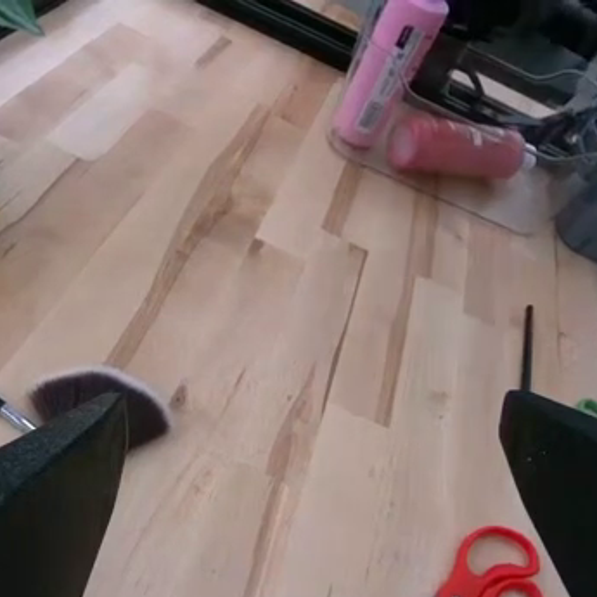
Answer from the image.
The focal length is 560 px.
I'm wondering whether the red bottle is less wide than 2.7 centimeters.
no
From the camera's point of view, which is nearer: the fan brush or the red bottle?
fan brush
